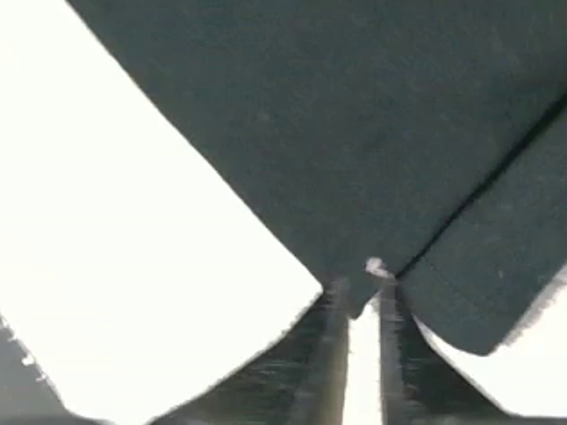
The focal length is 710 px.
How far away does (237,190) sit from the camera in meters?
0.258

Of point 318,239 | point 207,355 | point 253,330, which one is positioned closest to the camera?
point 318,239

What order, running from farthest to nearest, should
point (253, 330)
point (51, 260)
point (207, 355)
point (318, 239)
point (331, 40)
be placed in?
point (51, 260) > point (207, 355) > point (253, 330) > point (318, 239) > point (331, 40)

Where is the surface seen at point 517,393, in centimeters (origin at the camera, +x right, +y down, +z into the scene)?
(7.3, 5.7, 21.3)

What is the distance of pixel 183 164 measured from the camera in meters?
0.283

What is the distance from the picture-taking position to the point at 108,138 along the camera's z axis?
0.310m

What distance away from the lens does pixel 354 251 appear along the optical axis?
0.764 ft

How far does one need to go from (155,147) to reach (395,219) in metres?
0.116

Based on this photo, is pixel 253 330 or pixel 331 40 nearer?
pixel 331 40

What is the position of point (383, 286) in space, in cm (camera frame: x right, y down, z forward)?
(3.3, 2.4, 22.9)

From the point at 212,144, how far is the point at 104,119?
0.071m

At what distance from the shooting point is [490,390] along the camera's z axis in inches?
3.40

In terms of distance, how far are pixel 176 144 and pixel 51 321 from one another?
163 millimetres

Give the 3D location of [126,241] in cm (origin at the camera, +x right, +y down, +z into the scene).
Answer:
(-6.8, 1.3, 32.5)

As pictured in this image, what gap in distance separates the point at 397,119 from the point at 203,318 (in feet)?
0.461

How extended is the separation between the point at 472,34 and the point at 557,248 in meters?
0.062

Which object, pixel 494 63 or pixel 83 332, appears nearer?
pixel 494 63

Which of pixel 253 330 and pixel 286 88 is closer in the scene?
pixel 286 88

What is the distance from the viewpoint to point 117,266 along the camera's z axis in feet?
1.103

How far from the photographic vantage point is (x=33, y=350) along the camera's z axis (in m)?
0.419

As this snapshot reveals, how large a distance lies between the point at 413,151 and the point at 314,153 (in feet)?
0.125

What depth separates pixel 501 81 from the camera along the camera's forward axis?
179 mm

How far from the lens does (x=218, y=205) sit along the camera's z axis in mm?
277
